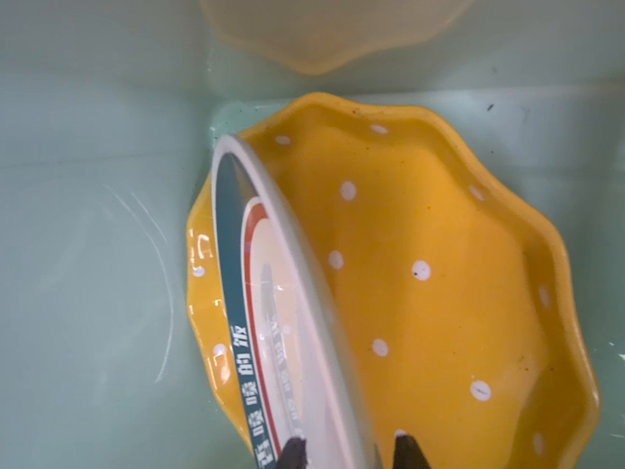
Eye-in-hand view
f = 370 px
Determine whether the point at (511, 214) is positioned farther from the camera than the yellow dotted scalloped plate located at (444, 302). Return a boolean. False
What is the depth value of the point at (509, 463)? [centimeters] The point at (509, 463) appears at a camera distance of 14.0 cm.
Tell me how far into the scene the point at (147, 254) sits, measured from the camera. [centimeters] The distance between the lens and the point at (147, 254) is 19.9 cm.
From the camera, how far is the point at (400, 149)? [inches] In this image, the depth of the point at (400, 149) is roughly 5.6 in.
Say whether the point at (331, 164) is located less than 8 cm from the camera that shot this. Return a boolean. False
